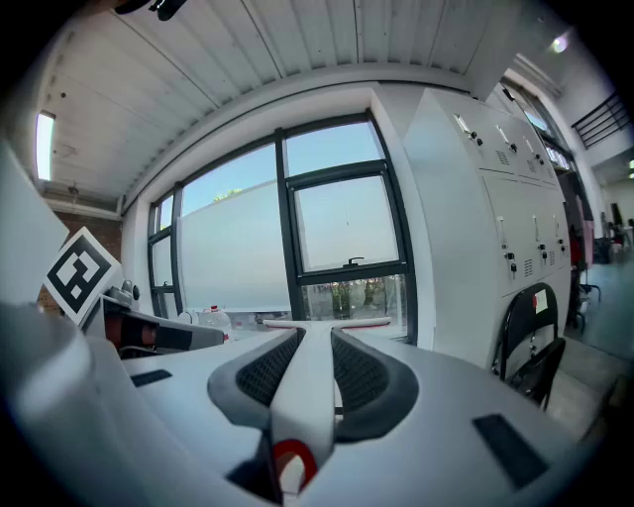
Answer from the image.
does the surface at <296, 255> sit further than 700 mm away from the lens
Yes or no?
Yes.
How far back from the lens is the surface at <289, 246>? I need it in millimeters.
~1193 mm.
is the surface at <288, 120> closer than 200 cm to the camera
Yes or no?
Yes.
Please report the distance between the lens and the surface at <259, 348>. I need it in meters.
~0.069 m.
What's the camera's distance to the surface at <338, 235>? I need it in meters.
~1.228 m.
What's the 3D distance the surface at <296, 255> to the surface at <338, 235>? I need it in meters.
~0.383 m.
